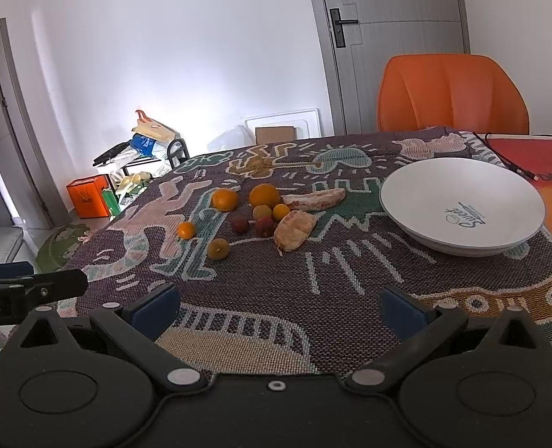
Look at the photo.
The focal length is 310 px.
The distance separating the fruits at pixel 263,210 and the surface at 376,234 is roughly 0.148 m.
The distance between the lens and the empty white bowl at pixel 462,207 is 0.346 m.
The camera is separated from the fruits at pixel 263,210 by 0.410 m.
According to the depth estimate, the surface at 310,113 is 1.764 m from the camera.
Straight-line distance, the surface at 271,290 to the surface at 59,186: 2.844 m.
